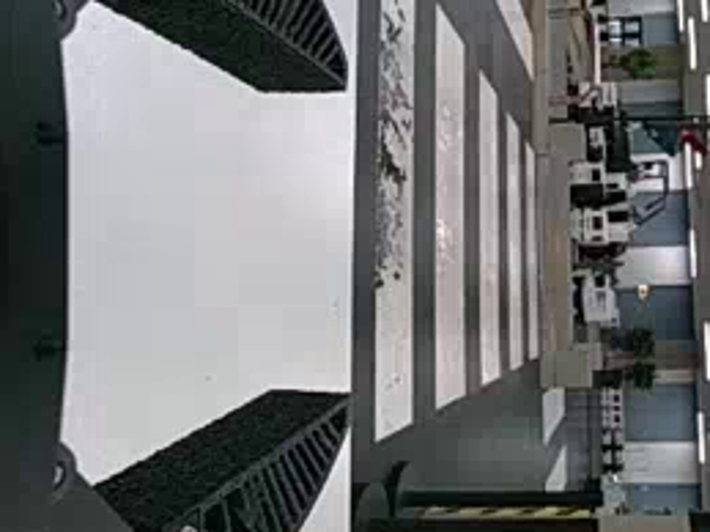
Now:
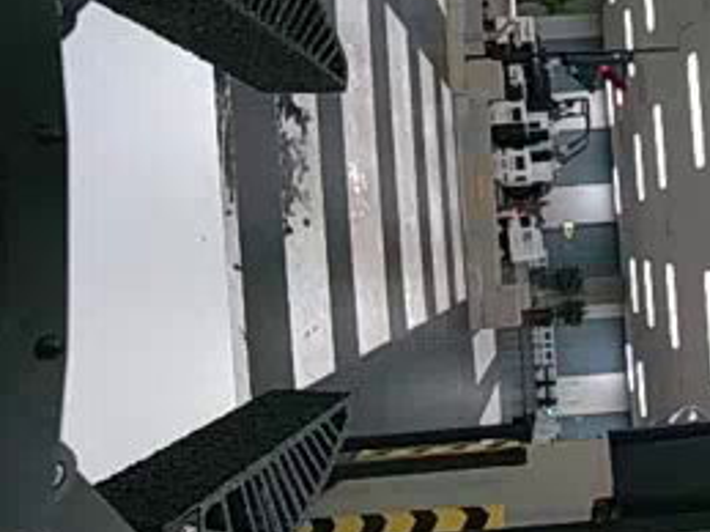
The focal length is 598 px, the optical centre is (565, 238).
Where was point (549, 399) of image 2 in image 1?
[615, 464]
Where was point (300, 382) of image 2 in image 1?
[380, 432]
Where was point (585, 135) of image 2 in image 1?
[662, 197]
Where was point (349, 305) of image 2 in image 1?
[429, 358]
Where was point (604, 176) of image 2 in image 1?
[680, 239]
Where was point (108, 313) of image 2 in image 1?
[259, 376]
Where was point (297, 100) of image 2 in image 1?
[396, 160]
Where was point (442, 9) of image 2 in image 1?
[530, 75]
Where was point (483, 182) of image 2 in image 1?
[561, 241]
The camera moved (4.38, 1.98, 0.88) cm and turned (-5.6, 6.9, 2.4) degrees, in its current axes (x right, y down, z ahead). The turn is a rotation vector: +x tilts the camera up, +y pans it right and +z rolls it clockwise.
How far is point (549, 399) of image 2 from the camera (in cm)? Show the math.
Match in image 1: (615, 464)
Lens distortion: small
With the camera's turn undone = (615, 464) rotated by (5.6, -6.9, -2.4) degrees = (550, 398)
Shift in x = 550 − 549 = 1 px, too small to triangulate
Depth ≈ 1287.2 cm
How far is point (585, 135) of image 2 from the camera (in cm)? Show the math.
Match in image 1: (662, 197)
Lens distortion: small
With the camera's turn undone = (662, 197) rotated by (5.6, -6.9, -2.4) degrees = (587, 136)
Shift in x = 587 − 585 = 2 px, too small to triangulate
Depth ≈ 1224.4 cm
